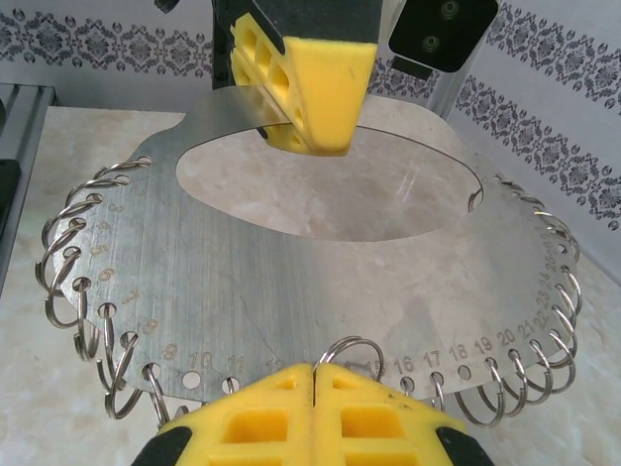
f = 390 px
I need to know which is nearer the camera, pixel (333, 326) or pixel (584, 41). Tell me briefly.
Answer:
Going with pixel (333, 326).
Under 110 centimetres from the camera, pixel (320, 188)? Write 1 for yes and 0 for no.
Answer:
1
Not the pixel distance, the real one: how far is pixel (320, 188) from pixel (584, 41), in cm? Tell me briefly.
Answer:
Somewhere around 47.3 centimetres.
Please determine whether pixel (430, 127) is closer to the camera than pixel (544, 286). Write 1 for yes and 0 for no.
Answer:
0
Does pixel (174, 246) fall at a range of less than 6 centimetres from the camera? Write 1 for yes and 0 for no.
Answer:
0
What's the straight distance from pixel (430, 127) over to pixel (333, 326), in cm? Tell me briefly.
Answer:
Roughly 10.2 centimetres.
